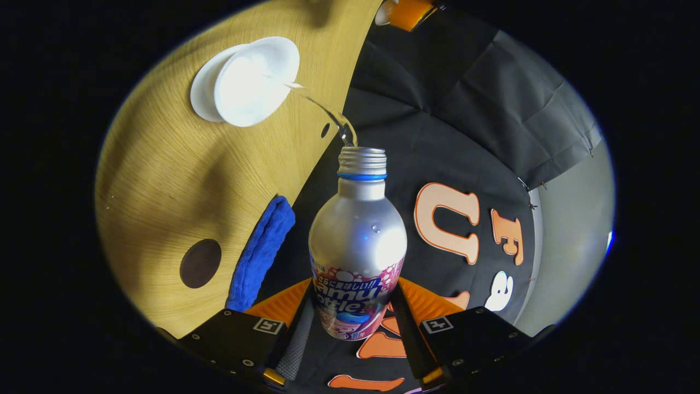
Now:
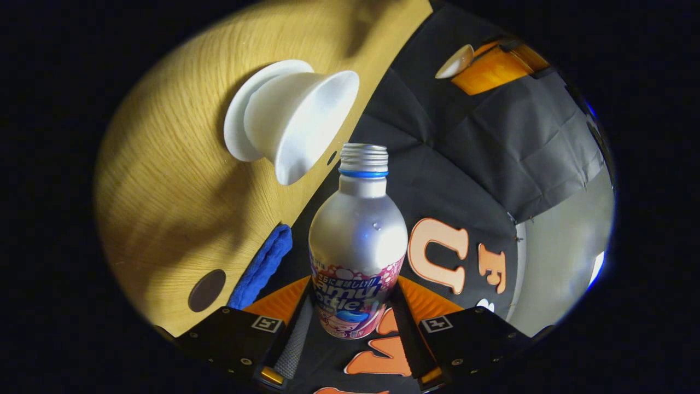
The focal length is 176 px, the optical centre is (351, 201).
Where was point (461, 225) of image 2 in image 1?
[470, 189]
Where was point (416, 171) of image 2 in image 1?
[415, 137]
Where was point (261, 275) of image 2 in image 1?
[263, 250]
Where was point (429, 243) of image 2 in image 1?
[436, 208]
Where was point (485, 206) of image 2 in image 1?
[494, 171]
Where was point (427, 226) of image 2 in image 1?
[433, 191]
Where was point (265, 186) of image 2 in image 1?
[247, 153]
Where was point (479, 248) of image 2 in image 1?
[492, 214]
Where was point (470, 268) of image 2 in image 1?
[483, 236]
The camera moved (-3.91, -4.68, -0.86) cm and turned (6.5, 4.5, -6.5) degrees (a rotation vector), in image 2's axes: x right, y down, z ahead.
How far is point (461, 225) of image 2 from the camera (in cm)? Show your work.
Match in image 1: (470, 189)
Lens distortion: too large to triangulate
Estimated depth ≈ 66.1 cm
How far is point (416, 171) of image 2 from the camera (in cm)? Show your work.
Match in image 1: (415, 137)
Lens distortion: too large to triangulate
Estimated depth ≈ 69.0 cm
